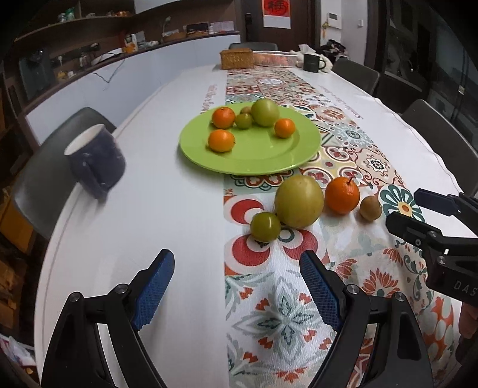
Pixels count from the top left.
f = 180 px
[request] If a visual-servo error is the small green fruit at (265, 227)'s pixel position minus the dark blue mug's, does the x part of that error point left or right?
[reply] right
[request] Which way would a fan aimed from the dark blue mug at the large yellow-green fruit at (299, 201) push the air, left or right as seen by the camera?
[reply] right
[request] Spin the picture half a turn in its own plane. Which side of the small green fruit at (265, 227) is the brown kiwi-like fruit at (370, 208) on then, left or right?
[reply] left
